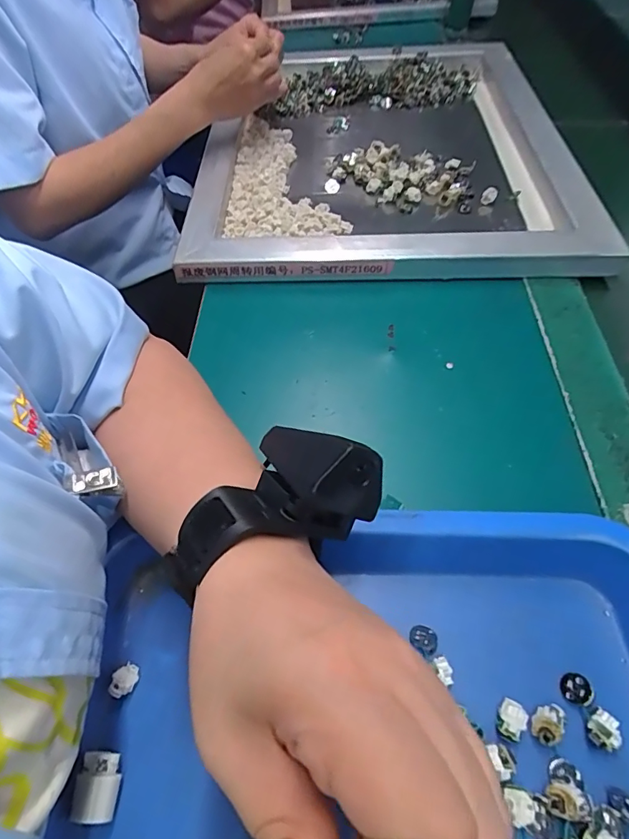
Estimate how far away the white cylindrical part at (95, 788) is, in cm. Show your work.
Opposite edges: (103, 751), (90, 826)
Real span ≈ 3.7 cm
Span in pixels = √((103 − 90)² + (826 − 751)²) = 76 px
Focal length ≈ 480 px
Distance = focal length × real span ÷ span in pixels = 480 × 3.7 ÷ 76 = 23.4 cm
